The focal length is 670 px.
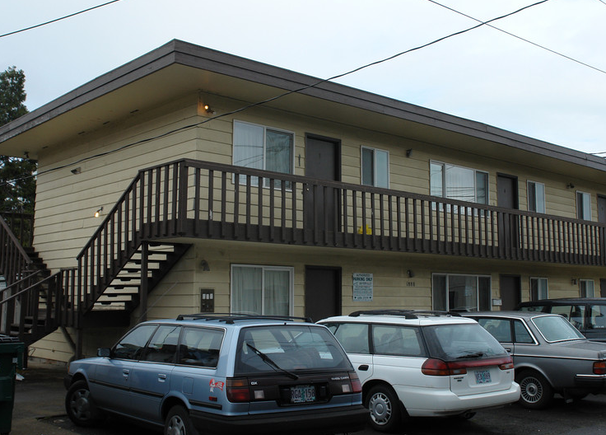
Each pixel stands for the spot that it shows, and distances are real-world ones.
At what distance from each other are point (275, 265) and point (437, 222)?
4.07m

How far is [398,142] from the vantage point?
1673 cm

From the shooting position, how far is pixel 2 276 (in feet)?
55.9

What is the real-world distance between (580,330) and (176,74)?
9.55 metres

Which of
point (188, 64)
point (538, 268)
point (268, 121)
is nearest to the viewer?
point (188, 64)

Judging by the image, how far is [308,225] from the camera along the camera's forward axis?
1326 cm

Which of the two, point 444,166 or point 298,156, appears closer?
point 298,156

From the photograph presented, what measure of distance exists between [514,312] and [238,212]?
5232 millimetres

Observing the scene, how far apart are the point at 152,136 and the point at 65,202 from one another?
4.06 m

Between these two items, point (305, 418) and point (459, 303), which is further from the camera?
point (459, 303)

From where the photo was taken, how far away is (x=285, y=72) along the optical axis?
12877 mm

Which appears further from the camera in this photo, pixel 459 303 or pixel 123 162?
pixel 459 303

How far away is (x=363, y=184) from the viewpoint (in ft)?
52.3

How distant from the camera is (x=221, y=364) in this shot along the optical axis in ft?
21.5

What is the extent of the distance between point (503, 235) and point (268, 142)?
7.05 m

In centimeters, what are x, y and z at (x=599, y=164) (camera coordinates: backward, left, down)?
(-2092, -941, -169)

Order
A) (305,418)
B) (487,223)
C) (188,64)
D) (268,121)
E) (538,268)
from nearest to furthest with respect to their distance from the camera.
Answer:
(305,418) → (188,64) → (268,121) → (487,223) → (538,268)

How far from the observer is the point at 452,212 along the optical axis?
52.8ft

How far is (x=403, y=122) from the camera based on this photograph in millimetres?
15474

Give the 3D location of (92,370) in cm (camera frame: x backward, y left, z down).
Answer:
(-856, 262, 191)

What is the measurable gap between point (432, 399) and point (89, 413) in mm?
4286

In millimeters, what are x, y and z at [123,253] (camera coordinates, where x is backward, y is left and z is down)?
(-12228, 3209, 640)

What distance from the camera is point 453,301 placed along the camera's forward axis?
702 inches
